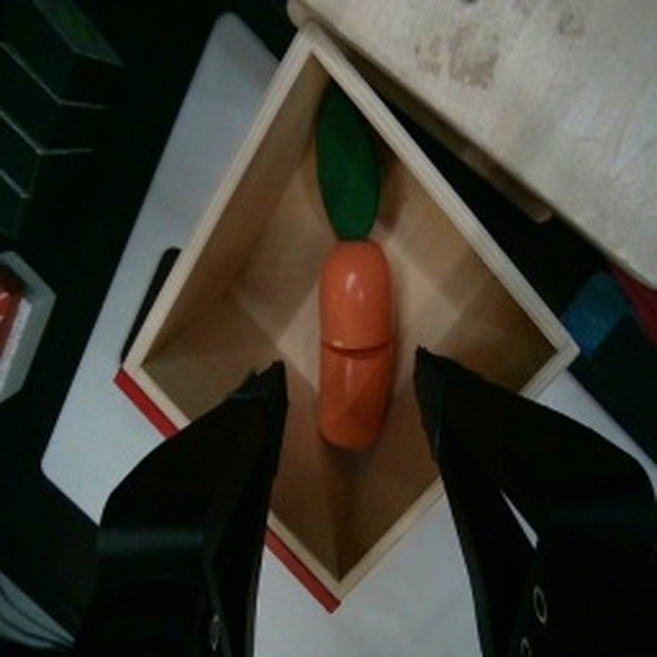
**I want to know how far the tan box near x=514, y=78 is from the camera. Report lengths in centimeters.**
Seen from the camera, the tan box near x=514, y=78 lies at a depth of 10.6 cm.

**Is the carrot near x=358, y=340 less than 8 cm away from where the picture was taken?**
no

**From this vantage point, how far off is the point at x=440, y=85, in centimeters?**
The point at x=440, y=85 appears at a camera distance of 11.0 cm.

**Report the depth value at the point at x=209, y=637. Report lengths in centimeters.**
Looking through the camera, the point at x=209, y=637 is about 7.1 cm away.

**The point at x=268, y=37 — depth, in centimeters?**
The distance from the camera to the point at x=268, y=37 is 21.0 cm.

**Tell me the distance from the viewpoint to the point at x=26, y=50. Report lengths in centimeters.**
From where the picture was taken, the point at x=26, y=50 is about 19.4 cm away.

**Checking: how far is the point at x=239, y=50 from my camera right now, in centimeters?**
Seen from the camera, the point at x=239, y=50 lies at a depth of 21.5 cm.

